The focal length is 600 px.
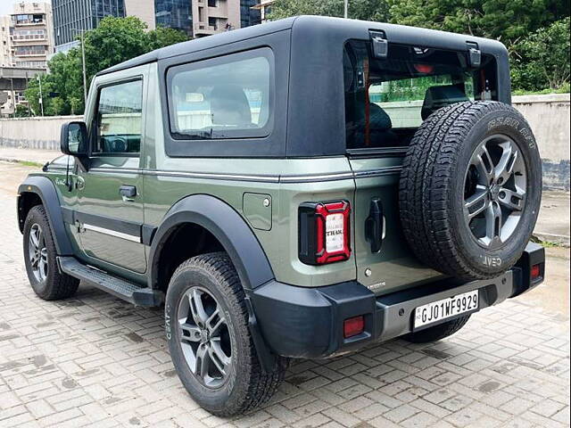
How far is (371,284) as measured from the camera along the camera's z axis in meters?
2.97

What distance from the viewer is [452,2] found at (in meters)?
26.0

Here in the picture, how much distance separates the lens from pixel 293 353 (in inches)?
108

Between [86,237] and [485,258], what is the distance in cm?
312

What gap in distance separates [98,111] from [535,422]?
3.61 m

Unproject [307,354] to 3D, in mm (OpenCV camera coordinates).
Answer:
(100, 642, 2721)

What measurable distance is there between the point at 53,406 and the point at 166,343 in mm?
1077

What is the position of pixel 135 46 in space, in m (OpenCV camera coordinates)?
(-12.26, -13.65, 48.56)

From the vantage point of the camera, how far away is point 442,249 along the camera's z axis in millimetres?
2787

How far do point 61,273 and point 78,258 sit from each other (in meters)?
0.28

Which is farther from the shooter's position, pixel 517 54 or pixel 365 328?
pixel 517 54

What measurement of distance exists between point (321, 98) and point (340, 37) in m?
0.33

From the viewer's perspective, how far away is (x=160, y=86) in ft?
12.2

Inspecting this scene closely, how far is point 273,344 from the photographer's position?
9.24ft

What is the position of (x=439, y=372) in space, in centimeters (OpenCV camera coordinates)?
(99, 102, 383)

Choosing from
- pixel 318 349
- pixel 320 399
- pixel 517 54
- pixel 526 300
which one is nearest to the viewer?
pixel 318 349

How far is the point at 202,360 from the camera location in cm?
329

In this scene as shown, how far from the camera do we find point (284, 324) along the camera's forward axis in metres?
2.72

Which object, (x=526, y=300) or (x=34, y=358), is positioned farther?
(x=526, y=300)

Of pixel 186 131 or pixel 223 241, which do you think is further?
pixel 186 131

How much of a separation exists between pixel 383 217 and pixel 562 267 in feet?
14.7

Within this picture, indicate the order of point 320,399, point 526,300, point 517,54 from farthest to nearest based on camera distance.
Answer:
point 517,54, point 526,300, point 320,399

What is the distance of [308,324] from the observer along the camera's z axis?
266 cm
